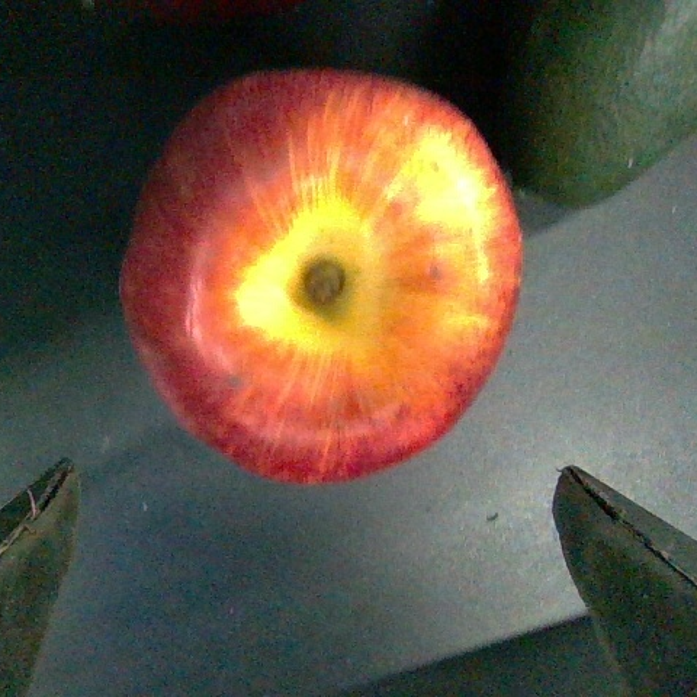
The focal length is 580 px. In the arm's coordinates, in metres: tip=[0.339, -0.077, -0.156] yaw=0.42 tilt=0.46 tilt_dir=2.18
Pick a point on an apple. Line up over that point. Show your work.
Apple: pixel (323, 275)
Spot straight below the gripper: (314, 485)
Gap right in the picture ≈ 0.001 m
Gap up in the picture ≈ 0.036 m
Picture right, in the arm's axes = (cos(yaw), sin(yaw)) = (cos(0.42), sin(0.42)) = (0.913, 0.408)
Picture up, in the arm's axes = (-sin(yaw), cos(yaw)) = (-0.408, 0.913)
Move = gap right · picture right + gap up · picture up = 0.001 · (0.913, 0.408) + 0.036 · (-0.408, 0.913) = (-0.014, 0.033) m
Target = tip + move = (0.339, -0.077) + (-0.014, 0.033) = (0.325, -0.044) m
Distance to move = √((-0.014)² + 0.033²) = 0.036 m
Lined up already (within 0.02 m)? 0.036 ≥ 0.02, so no
